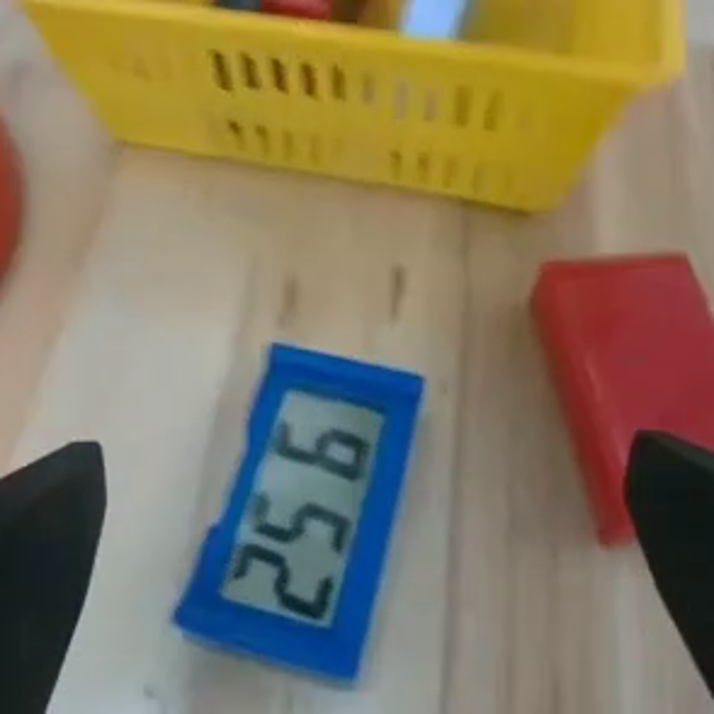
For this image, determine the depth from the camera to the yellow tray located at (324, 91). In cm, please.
Around 17.7 centimetres

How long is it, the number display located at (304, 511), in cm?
Around 6.1 centimetres

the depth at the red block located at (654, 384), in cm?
Around 16.2 centimetres

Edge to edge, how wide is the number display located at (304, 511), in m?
Around 0.031 metres

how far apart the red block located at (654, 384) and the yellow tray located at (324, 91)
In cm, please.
Around 9.5 centimetres

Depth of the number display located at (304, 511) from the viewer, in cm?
Around 15.4 centimetres

